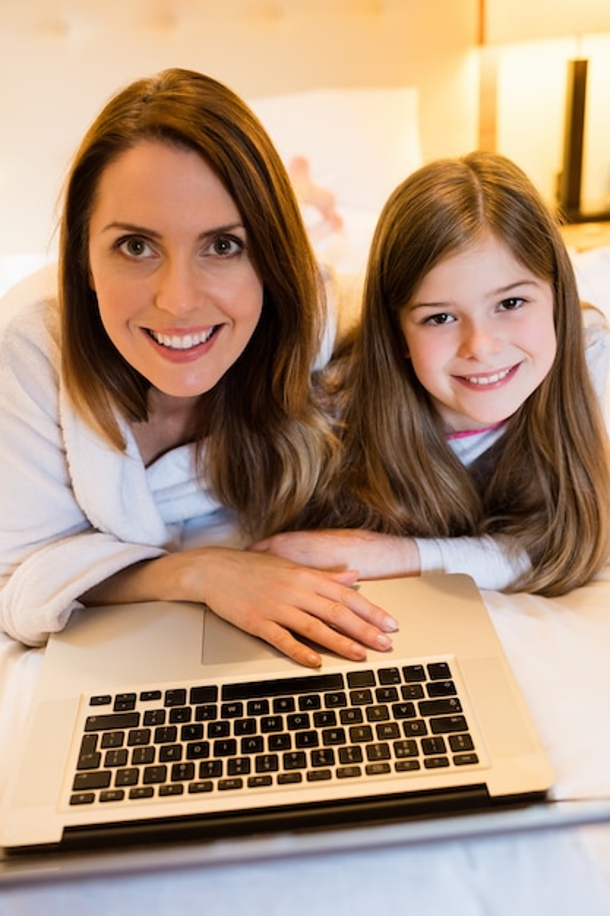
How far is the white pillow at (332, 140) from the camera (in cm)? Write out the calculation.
Edge pixels: (251, 105), (417, 105)
Physical span ~ 38.5 cm
Apparent span = 417 - 251 = 166 px
Focal length ~ 840 px
Distance from the camera = focal length * physical span / apparent span = 840 * 38.5 / 166 = 194.8 cm
